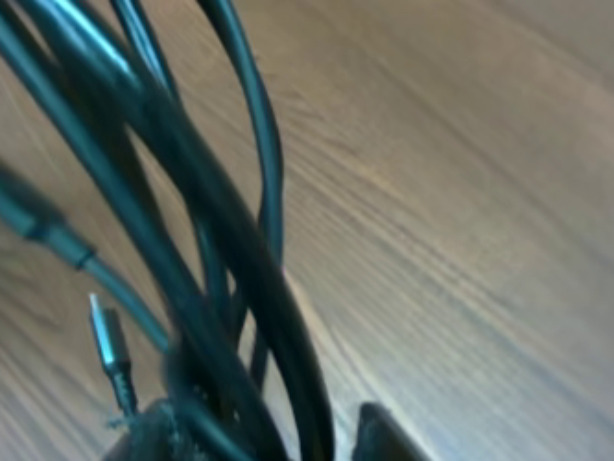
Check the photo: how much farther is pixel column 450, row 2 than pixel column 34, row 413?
0.221 m
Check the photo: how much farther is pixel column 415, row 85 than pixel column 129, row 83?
0.502 m
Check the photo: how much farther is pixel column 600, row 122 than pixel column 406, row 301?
0.095 m
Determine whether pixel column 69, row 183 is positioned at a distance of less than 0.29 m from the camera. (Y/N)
N
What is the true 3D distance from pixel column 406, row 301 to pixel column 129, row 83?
0.411 m
